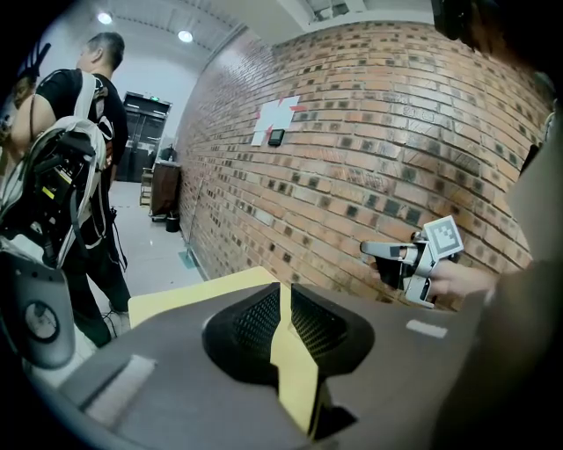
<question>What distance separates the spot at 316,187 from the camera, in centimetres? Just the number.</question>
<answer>52.1</answer>
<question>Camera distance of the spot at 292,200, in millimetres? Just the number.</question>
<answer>589</answer>
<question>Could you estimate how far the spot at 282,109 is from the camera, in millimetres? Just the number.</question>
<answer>612</answer>
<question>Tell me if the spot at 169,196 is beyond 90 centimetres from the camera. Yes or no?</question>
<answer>Yes.</answer>
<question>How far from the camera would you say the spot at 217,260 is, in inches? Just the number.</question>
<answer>40.8</answer>
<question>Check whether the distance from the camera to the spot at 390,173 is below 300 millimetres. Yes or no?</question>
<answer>No.</answer>
